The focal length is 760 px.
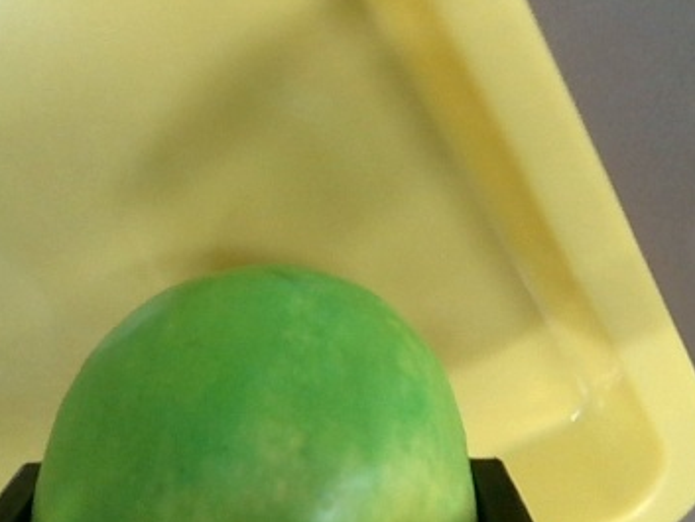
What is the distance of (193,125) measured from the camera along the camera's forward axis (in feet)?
0.543

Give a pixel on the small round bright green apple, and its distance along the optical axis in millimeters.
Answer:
[254, 467], 115 millimeters

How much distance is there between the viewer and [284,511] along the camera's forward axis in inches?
4.48

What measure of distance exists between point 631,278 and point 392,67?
0.065 metres

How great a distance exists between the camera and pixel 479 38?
0.419 ft

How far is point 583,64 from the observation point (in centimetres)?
16.9

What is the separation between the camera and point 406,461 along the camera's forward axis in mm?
124

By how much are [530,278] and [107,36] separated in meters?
0.113

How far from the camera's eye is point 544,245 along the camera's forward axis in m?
0.174

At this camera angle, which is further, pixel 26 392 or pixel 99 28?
pixel 26 392

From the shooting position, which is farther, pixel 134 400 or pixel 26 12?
pixel 26 12

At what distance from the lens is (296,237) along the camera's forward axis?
18.3cm

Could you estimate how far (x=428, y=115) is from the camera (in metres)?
0.164

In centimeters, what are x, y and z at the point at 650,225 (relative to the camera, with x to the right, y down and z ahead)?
(7.7, -0.9, 19.6)

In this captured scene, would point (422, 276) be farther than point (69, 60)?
Yes

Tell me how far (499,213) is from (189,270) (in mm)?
76

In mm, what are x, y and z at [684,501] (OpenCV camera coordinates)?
(88, 63, 207)

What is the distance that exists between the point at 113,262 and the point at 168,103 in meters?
0.045
